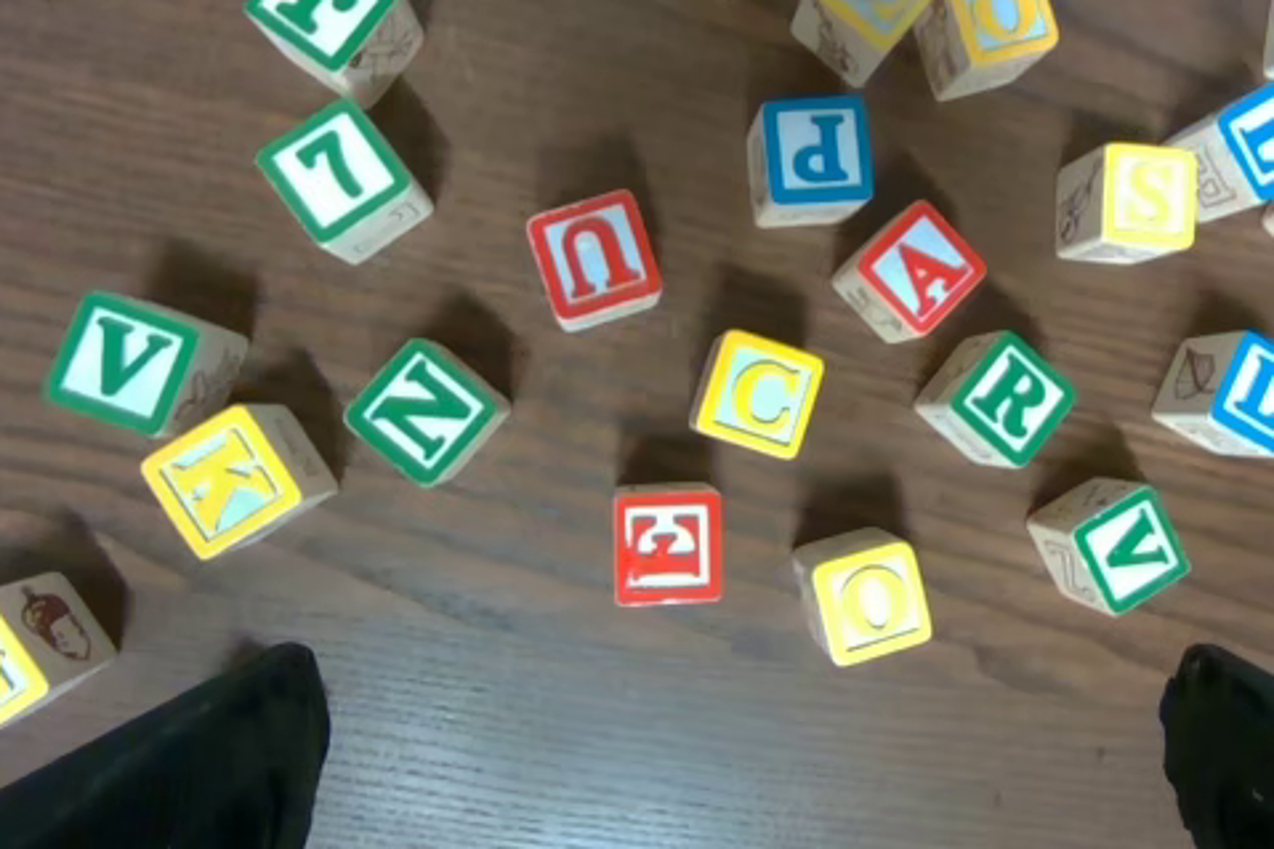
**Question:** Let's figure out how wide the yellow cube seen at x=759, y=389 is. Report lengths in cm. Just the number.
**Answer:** 3.1

